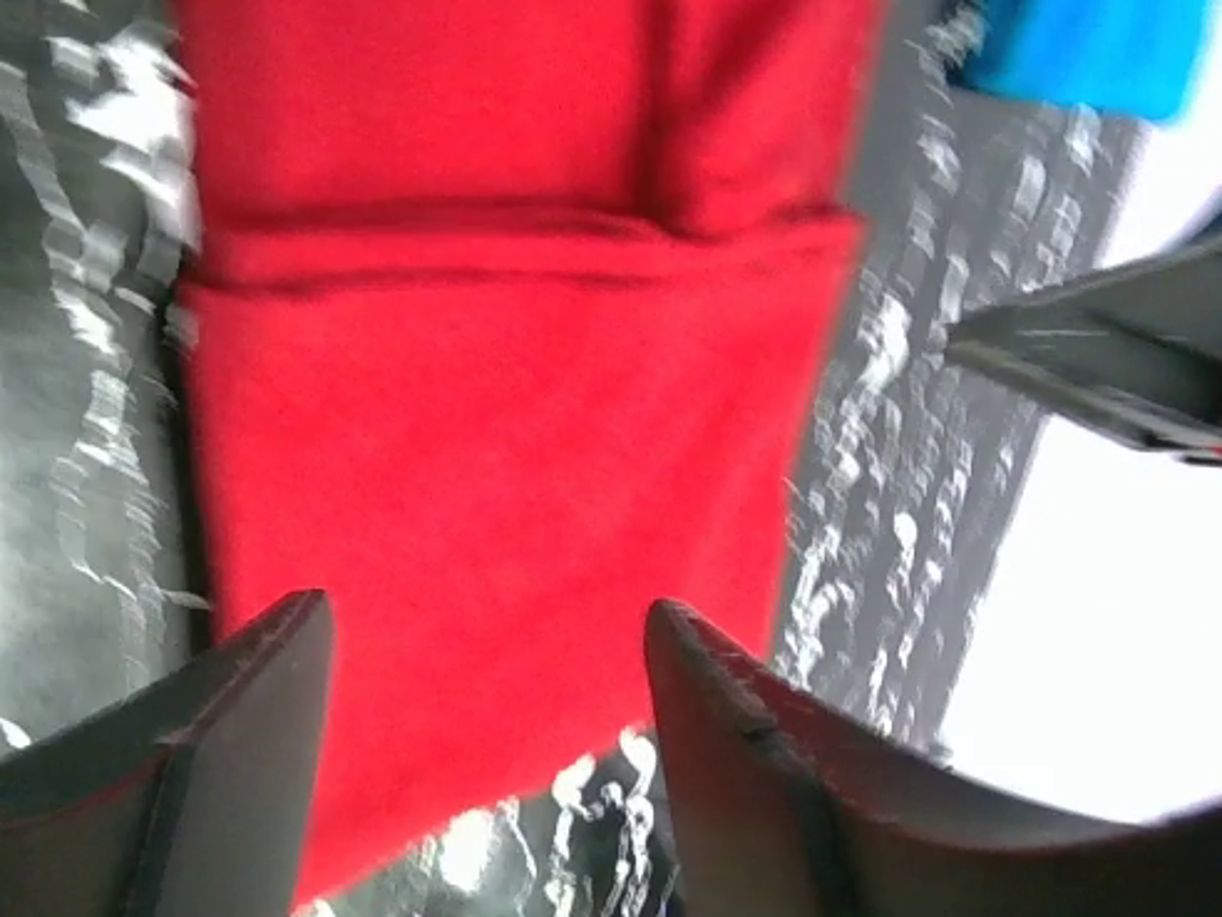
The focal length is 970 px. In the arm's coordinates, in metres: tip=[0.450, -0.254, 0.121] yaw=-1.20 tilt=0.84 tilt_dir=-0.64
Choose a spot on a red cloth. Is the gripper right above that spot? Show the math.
Red cloth: at (510, 289)
Spot straight below the gripper: (214, 452)
Gap right in the picture ~ 0.083 m
Gap up in the picture ~ 0.021 m
Picture right, in the arm's axes = (cos(yaw), sin(yaw)) = (cos(-1.20), sin(-1.20)) = (0.362, -0.932)
Picture up, in the arm's axes = (-sin(yaw), cos(yaw)) = (0.932, 0.362)
Move = gap right * picture right + gap up * picture up = 0.083 * (0.362, -0.932) + 0.021 * (0.932, 0.362) = (0.050, -0.070) m
New position = tip + move = (0.450, -0.254) + (0.050, -0.070) = (0.500, -0.324) m
Length of the move = sqrt(0.050**2 + (-0.070)**2) = 0.086 m
Lined up (within 0.02 m)? 0.086 >= 0.02, so no
